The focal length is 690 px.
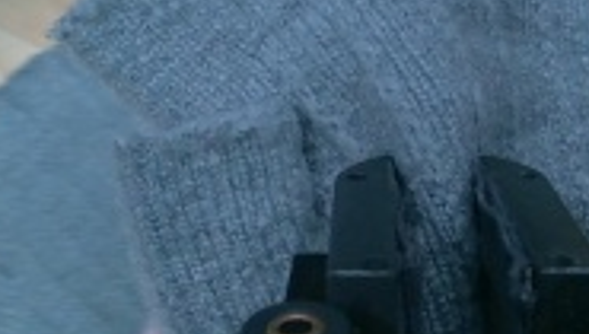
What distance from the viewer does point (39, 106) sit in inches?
9.67

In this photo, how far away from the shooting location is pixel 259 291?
3.97 inches

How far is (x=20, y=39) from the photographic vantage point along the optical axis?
0.875 feet

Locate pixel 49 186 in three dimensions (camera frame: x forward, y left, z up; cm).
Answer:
(23.3, 7.7, -0.6)

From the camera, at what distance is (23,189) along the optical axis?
233 mm

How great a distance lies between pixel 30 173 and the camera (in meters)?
0.236

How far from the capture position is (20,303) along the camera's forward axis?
219mm

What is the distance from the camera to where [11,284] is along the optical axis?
8.75 inches

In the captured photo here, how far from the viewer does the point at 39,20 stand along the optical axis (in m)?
0.269

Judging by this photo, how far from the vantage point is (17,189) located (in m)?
0.234
